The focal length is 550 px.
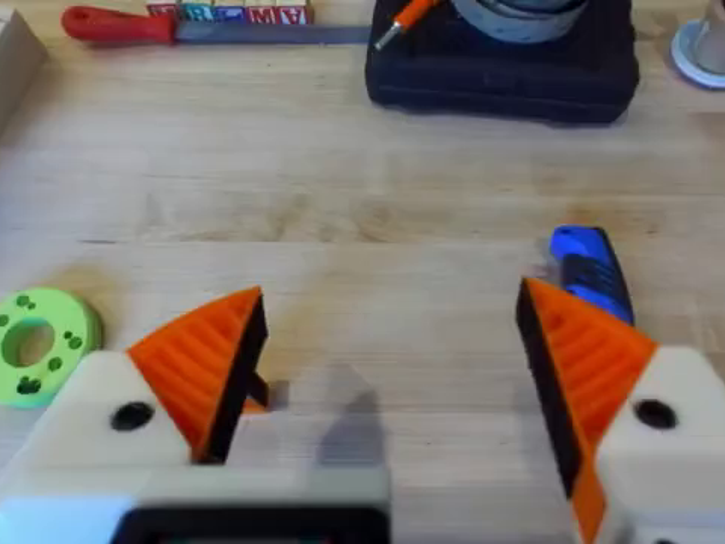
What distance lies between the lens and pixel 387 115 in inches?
19.99

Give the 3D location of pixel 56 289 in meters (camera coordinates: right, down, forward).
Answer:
(-0.243, 0.014, 0.447)

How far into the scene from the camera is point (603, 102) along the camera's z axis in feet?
1.519

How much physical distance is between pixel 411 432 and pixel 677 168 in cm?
32.9

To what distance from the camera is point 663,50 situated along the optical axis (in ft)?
1.744

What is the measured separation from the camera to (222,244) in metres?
0.459

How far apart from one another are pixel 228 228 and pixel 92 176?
0.445 ft

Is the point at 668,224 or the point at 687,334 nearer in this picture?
the point at 687,334

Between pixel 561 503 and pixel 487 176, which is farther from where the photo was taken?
pixel 487 176

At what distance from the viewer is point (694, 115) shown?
50.0 centimetres

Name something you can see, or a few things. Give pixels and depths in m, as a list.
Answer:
- blue screwdriver (585, 272): 0.402 m
- black case (503, 55): 0.454 m
- bright green disc (26, 346): 0.424 m

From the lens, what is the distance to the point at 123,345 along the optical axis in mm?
428

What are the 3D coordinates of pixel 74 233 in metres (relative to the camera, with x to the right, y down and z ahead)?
(-0.239, -0.032, 0.467)

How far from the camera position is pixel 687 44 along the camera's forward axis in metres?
0.510

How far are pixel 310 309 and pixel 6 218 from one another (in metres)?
0.273

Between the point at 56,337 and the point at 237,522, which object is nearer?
the point at 237,522

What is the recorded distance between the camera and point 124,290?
1.459 ft

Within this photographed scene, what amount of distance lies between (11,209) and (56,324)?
0.134 metres
